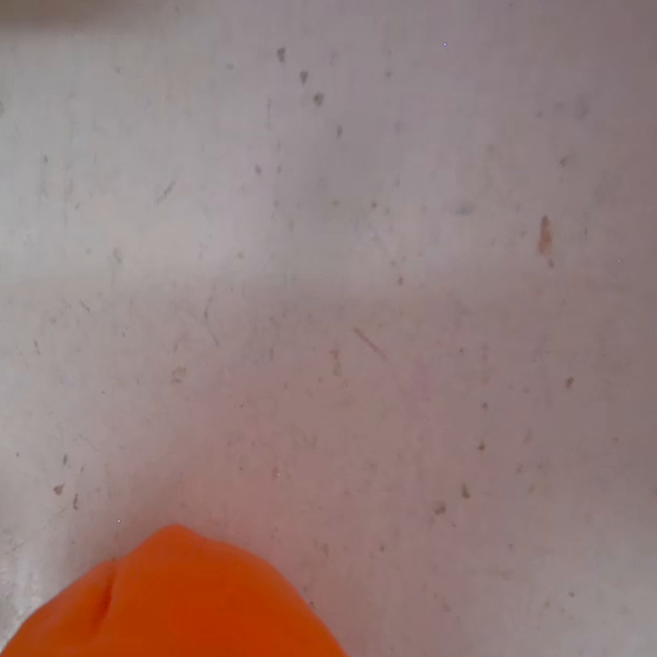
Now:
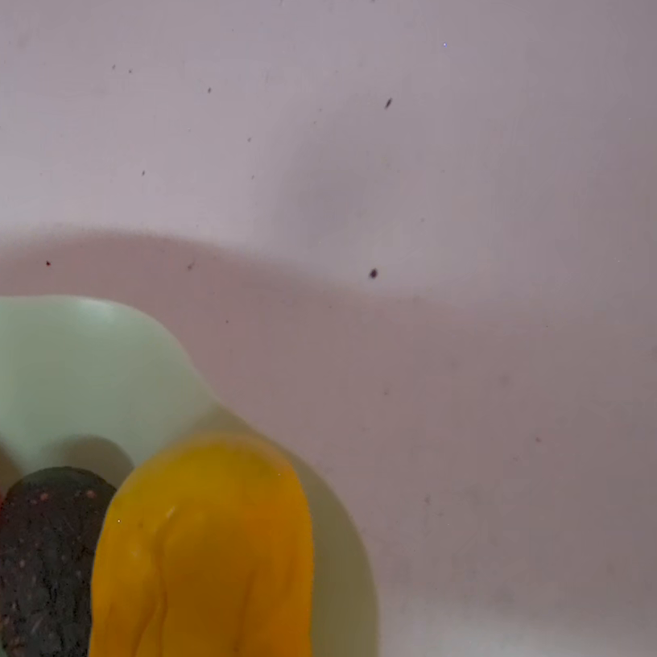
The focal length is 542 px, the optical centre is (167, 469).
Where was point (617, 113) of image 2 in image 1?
out of view
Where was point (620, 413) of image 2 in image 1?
out of view
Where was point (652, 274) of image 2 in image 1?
out of view
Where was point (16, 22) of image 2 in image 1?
out of view
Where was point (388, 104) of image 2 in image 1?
out of view
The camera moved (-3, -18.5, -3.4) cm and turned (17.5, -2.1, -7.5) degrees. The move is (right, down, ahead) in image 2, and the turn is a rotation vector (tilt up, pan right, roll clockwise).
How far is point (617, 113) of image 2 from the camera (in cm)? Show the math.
In image 1: out of view, so can't triangulate
Estimated depth ≈ 19.4 cm
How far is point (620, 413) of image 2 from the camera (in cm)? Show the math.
In image 1: out of view, so can't triangulate
Estimated depth ≈ 17.8 cm
